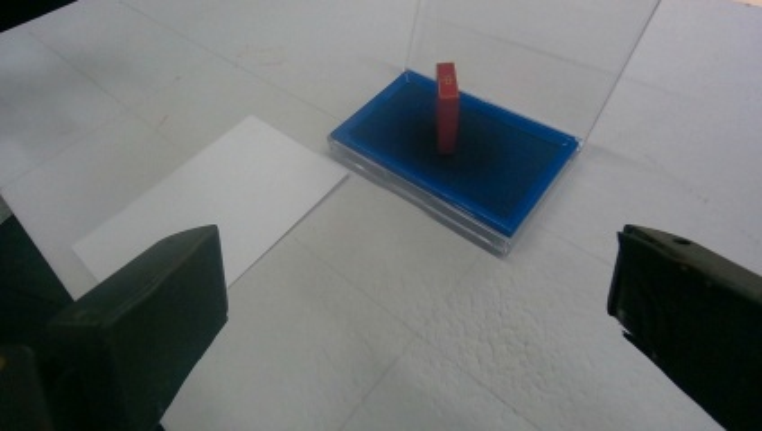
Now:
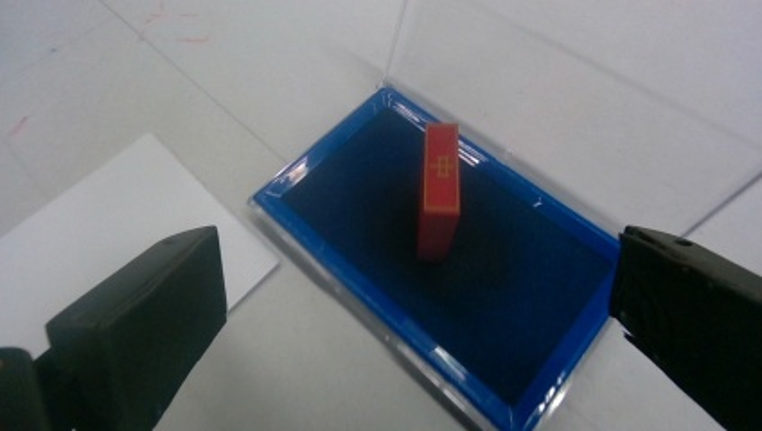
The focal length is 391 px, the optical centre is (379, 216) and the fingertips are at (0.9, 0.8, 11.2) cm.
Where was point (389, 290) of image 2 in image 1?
[422, 169]
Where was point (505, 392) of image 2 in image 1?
[499, 211]
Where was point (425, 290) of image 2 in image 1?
[444, 167]
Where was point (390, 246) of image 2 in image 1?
[420, 148]
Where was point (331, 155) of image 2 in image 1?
[377, 108]
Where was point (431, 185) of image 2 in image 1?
[442, 88]
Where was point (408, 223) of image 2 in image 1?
[430, 134]
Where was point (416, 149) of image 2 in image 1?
[431, 100]
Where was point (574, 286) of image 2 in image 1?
[536, 158]
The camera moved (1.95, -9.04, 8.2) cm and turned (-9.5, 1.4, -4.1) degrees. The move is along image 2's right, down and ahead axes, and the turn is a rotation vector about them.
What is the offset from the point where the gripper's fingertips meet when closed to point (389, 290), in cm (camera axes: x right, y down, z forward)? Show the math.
Same point in image 1: (422, 169)
Lens distortion: small
Without the rotation = (422, 169) rotated by (9.5, -1.4, 4.1) degrees = (419, 105)
Disparity in y = 105 − 290 = -185 px
Pixels from centre = 105 − 216 = -111 px
Depth = (focal length × move down − pixels from centre × move ahead) / disparity = (391 × (-9.04) − (-111) × 8.2) / (-185) = (-3534.64 − (-910.2)) / (-185) = -2624.44 / (-185) = 14.2 cm
Right of the camera = (x − centre x) × depth / focal length = (389 − 379) × 14.2 / 391 = 0.4 cm
Down from the camera = (y − centre y) × depth / focal length = (290 − 216) × 14.2 / 391 = 2.7 cm
Offset = (right, down, depth) − fingertips = (0.4, 2.7, 14.2) − (0.9, 0.8, 11.2) = (-0.5, 1.9, 3.0) cm
Between the fingers? no
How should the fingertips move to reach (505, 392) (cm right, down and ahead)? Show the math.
Same point in image 1: (499, 211)
Lens distortion: small
Without the rotation = (499, 211) rotated by (9.5, -1.4, 4.1) degrees = (493, 154)
Disparity in y = 154 − 392 = -238 px
Pixels from centre = 154 − 216 = -62 px
Depth = (focal length × move down − pixels from centre × move ahead) / disparity = (391 × (-9.04) − (-62) × 8.2) / (-238) = (-3534.64 − (-508.4)) / (-238) = -3026.24 / (-238) = 12.7 cm
Right of the camera = (x − centre x) × depth / focal length = (505 − 379) × 12.7 / 391 = 4.1 cm
Down from the camera = (y − centre y) × depth / focal length = (392 − 216) × 12.7 / 391 = 5.7 cm
Offset = (right, down, depth) − fingertips = (4.1, 5.7, 12.7) − (0.9, 0.8, 11.2) = (3.2, 4.9, 1.5) cm
Between the fingers? no
